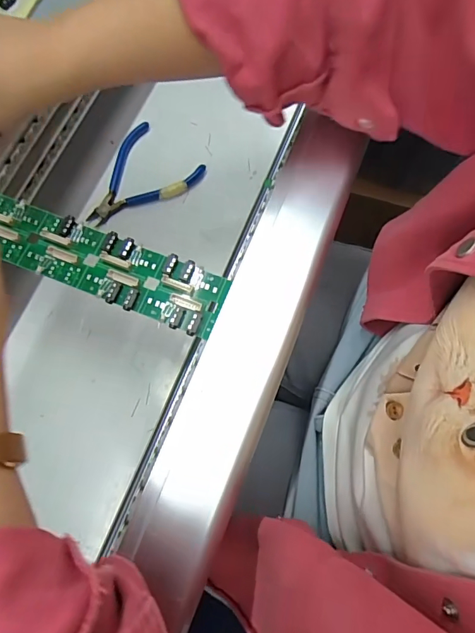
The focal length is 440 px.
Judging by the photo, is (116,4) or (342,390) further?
(342,390)

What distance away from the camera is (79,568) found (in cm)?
15.4

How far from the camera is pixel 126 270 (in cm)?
28.0

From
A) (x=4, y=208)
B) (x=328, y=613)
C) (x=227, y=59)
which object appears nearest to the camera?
(x=328, y=613)

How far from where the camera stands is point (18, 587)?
0.444ft

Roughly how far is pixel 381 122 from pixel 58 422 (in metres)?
0.317

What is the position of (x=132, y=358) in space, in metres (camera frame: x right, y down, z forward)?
(-0.088, 0.034, 0.373)

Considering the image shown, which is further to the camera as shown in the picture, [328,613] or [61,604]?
[328,613]

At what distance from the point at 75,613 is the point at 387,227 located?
1.115 feet

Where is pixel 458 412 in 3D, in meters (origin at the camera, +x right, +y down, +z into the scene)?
(0.107, 0.046, 0.219)

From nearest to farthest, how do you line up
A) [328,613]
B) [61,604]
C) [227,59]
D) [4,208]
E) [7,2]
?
1. [61,604]
2. [328,613]
3. [227,59]
4. [4,208]
5. [7,2]

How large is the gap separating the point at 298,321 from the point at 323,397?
0.140 metres

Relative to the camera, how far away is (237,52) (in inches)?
8.97

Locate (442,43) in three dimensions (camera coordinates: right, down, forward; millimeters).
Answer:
(103, -137, 216)

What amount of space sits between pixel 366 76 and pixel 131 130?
268mm

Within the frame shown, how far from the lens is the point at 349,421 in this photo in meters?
0.332

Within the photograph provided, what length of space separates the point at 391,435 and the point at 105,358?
228 mm

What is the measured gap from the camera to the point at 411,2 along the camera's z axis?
0.208 metres

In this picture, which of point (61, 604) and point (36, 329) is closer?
point (61, 604)

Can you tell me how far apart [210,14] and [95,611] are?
260 millimetres

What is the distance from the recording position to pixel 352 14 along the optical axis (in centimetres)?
21.1

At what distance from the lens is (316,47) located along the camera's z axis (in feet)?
0.742

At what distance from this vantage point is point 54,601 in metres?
0.139
